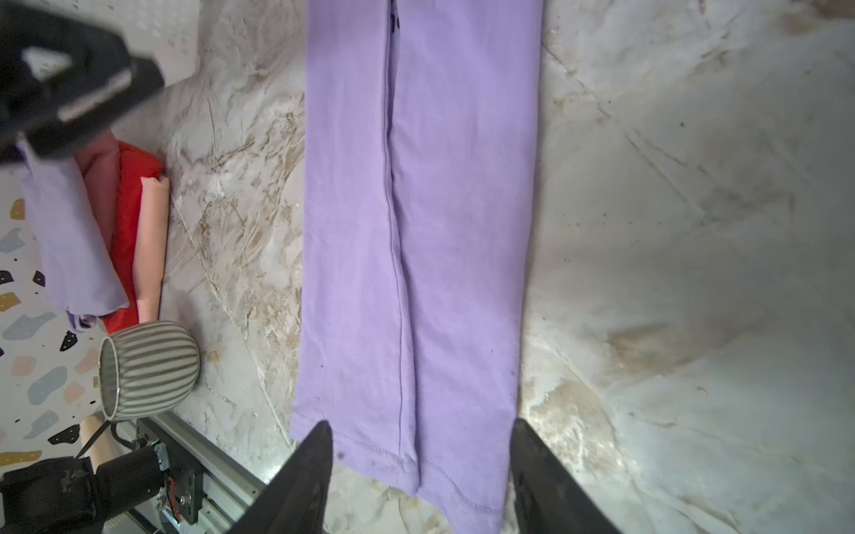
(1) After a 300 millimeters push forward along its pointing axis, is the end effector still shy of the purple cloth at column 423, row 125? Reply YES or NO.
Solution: NO
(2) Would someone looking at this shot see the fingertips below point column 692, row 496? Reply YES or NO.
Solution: NO
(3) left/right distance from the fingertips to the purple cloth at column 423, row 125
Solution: 4 millimeters to the right
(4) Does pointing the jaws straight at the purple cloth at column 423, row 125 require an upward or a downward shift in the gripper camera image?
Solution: up
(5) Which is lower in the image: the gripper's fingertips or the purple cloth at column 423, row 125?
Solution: the gripper's fingertips
